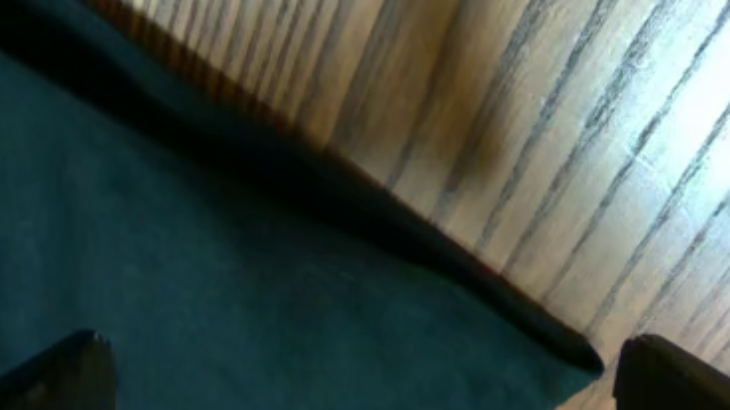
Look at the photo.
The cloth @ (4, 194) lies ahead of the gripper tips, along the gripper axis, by 0.048m.
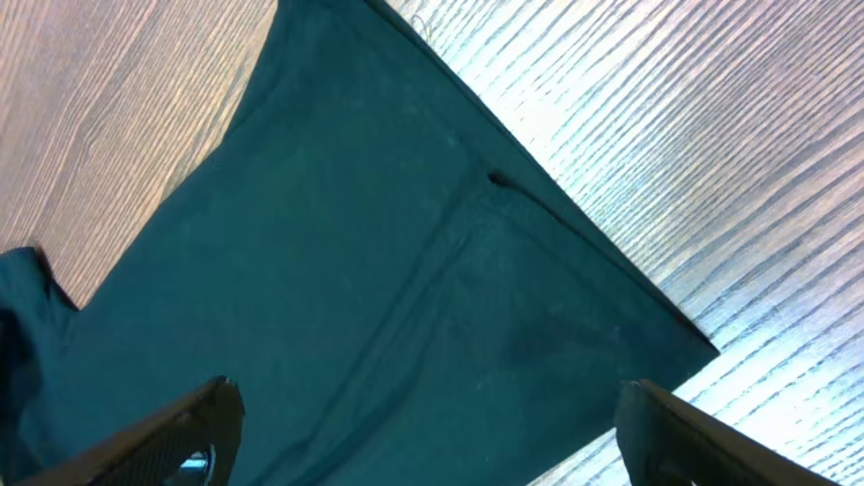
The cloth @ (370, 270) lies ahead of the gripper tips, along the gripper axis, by 0.183m.
